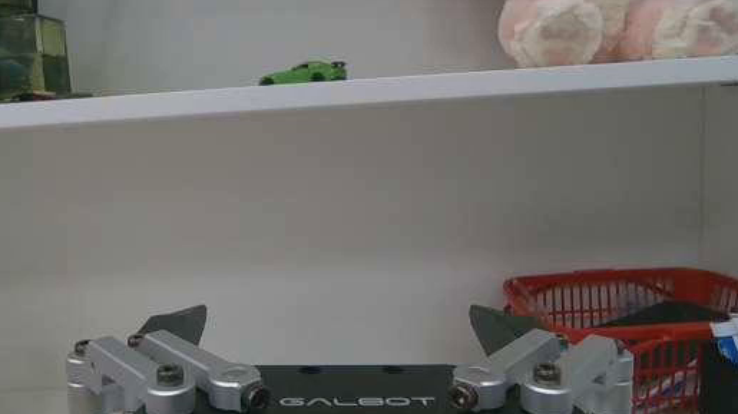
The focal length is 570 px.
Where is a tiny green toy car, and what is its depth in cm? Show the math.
Position in the image: (301, 70)
Edges: (265, 75), (346, 69)
Size in the image = sqrt((346 - 265)^2 + (75 - 69)^2) = 81 px
Physical size: about 7.6 cm
Distance = focal length * physical size / size in the image = 570 * 7.6 / 81 = 53.5 cm
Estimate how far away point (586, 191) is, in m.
0.67
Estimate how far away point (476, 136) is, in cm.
66.1
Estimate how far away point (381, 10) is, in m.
0.65
